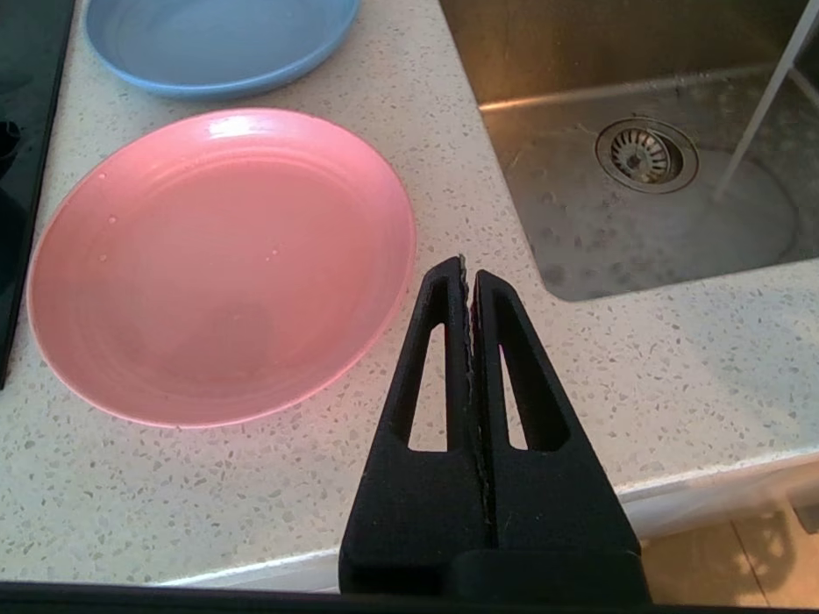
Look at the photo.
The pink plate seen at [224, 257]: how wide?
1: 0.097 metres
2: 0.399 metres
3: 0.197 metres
3
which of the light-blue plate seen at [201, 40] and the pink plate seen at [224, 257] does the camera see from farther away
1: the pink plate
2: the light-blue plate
2
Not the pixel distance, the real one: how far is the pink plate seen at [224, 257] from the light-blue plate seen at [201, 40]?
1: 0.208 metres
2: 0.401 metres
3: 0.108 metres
1
